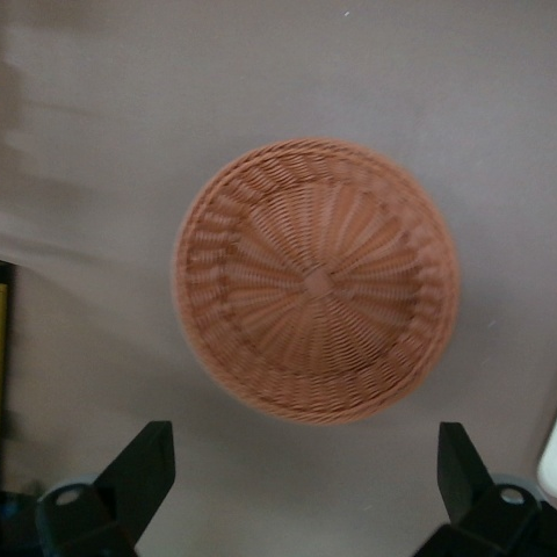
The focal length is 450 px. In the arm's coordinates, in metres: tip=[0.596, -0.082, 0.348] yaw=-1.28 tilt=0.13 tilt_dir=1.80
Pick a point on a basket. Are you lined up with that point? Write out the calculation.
Basket: at (317, 279)
Going straight down, the gripper lands at: (371, 284)
Gap right in the image: about -0.059 m
Gap up in the image: about 0.006 m
Image right, in the arm's axes = (cos(yaw), sin(yaw)) = (cos(-1.28), sin(-1.28)) = (0.287, -0.958)
Image up, in the arm's axes = (-sin(yaw), cos(yaw)) = (0.958, 0.287)
Move = gap right * image right + gap up * image up = -0.059 * (0.287, -0.958) + 0.006 * (0.958, 0.287) = (-0.011, 0.058) m
Target = tip + move = (0.596, -0.082) + (-0.011, 0.058) = (0.585, -0.024) m
Distance to move = sqrt((-0.011)^2 + 0.058^2) = 0.059 m
Lined up (within 0.02 m)? 0.059 >= 0.02, so no
